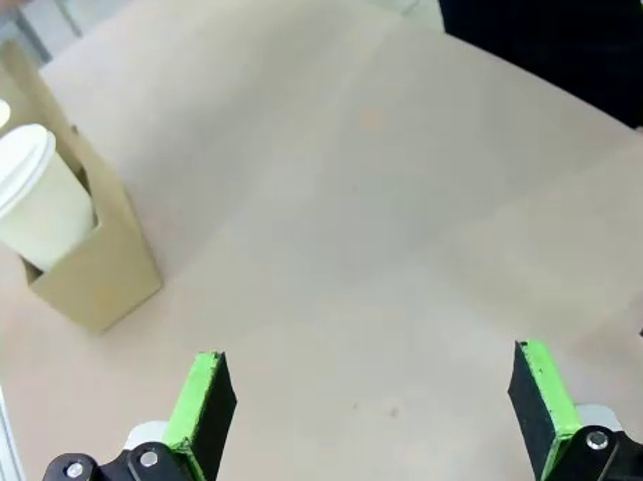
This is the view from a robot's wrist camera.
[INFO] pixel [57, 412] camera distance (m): 0.395
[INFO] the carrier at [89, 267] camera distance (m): 0.380
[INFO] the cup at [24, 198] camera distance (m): 0.330
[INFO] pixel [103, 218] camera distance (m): 0.369
